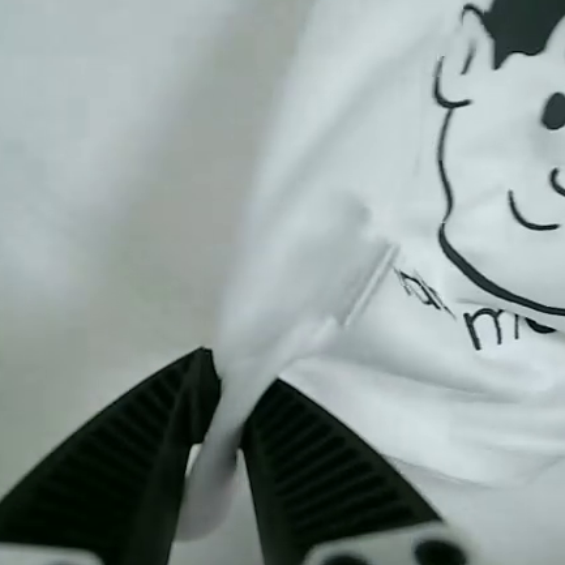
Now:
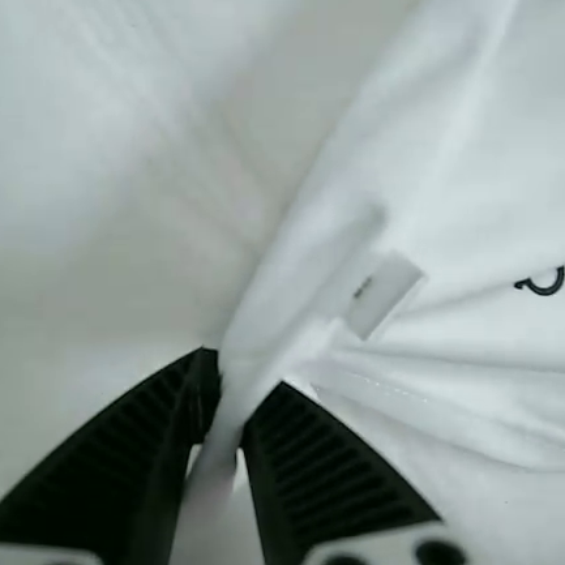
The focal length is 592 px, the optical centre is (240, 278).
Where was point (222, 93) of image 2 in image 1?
[112, 238]
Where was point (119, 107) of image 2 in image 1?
[44, 267]
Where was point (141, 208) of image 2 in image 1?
[84, 333]
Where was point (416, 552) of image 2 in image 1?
on the gripper
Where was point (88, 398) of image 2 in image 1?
hidden
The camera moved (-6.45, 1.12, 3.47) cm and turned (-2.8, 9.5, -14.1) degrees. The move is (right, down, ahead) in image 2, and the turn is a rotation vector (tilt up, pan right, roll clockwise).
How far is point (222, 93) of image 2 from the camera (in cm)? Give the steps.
Same point in image 1: (112, 238)
Lens distortion: small
Without the rotation = (112, 238) rotated by (2.8, -9.5, 14.1) degrees = (23, 162)
Parallax in x = 23 - 222 = -199 px
Pixels from centre = 23 - 240 = -217 px
Depth = (focal length × move right - pixels from centre × move ahead) / parallax = (592 × (-6.45) - (-217) × 3.47) / (-199) = (-3818.4 - (-752.99)) / (-199) = -3065.41 / (-199) = 15.4 cm
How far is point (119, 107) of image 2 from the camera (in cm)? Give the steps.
Same point in image 1: (44, 267)
Lens distortion: small
Without the rotation = (44, 267) rotated by (2.8, -9.5, 14.1) degrees = (-59, 173)
Parallax in x = -59 - 119 = -178 px
Pixels from centre = -59 - 240 = -299 px
Depth = (focal length × move right - pixels from centre × move ahead) / parallax = (592 × (-6.45) - (-299) × 3.47) / (-178) = (-3818.4 - (-1037.53)) / (-178) = -2780.87 / (-178) = 15.6 cm
